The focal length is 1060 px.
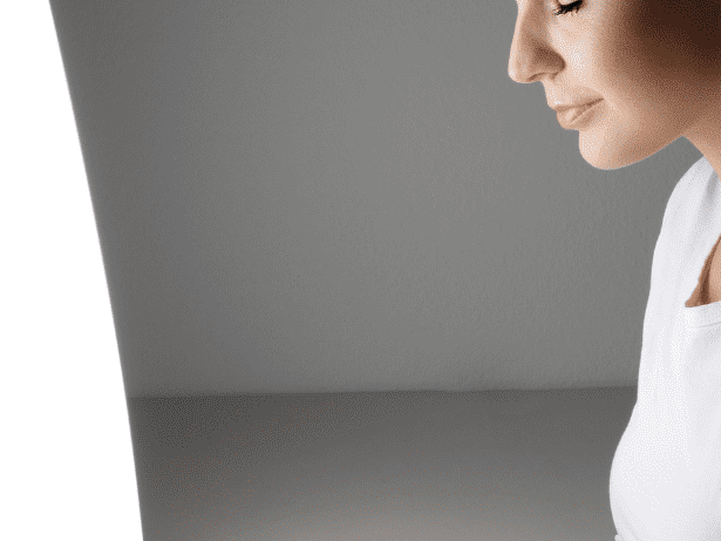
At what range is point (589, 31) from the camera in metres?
0.59

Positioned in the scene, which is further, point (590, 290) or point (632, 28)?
point (590, 290)

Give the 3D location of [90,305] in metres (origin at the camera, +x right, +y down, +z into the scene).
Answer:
(-0.15, 0.02, 0.58)

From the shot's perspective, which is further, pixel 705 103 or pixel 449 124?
pixel 449 124

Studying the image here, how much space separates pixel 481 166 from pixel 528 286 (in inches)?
6.1

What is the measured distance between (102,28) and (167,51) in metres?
0.07

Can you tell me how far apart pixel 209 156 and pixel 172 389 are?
29cm

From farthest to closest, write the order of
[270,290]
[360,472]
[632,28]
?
[270,290]
[360,472]
[632,28]

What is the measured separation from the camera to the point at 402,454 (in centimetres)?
109

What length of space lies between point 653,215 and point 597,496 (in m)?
0.37

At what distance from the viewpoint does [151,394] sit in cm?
128

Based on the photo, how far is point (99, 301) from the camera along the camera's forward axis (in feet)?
1.95

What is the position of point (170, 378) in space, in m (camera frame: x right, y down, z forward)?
(-0.23, 0.13, 1.27)

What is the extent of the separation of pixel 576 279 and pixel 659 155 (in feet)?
0.56

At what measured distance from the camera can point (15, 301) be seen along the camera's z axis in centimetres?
47

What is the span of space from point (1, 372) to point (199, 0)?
77 cm

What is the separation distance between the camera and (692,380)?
653mm

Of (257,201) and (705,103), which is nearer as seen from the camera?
(705,103)

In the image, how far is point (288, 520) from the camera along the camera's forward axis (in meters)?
0.95

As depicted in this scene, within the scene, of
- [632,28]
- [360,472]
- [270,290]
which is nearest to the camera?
[632,28]

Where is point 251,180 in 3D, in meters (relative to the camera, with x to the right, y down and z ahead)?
(-0.12, -0.10, 1.20)

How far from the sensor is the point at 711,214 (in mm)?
753

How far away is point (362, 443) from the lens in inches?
44.2
